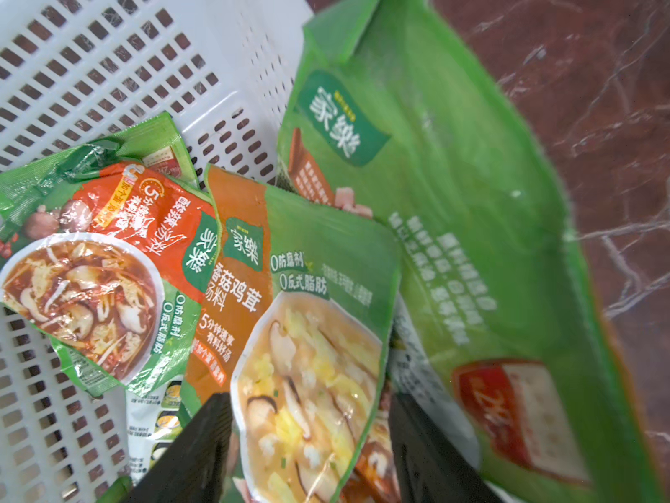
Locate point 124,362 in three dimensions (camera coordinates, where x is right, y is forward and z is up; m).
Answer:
(-0.137, 0.172, -0.067)

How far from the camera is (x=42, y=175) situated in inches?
6.73

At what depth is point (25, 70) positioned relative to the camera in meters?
0.131

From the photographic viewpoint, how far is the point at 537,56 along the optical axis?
0.600 feet

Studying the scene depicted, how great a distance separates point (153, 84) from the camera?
16.4 centimetres

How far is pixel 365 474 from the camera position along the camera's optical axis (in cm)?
10.8

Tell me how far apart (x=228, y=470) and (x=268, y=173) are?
158mm

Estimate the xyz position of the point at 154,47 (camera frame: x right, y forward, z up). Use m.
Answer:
(-0.103, 0.149, 0.108)

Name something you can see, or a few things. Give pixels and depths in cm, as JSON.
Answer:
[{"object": "white basket", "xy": [43, 87], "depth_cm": 14.0}]

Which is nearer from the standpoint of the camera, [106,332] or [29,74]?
[29,74]

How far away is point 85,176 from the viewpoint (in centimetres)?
16.6

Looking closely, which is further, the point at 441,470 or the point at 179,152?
the point at 179,152

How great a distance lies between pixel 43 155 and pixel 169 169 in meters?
0.080

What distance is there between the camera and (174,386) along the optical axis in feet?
0.603

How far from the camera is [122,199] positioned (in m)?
0.169

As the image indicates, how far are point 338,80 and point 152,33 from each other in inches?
5.44

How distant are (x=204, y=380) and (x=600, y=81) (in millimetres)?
272

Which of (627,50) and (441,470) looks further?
(627,50)
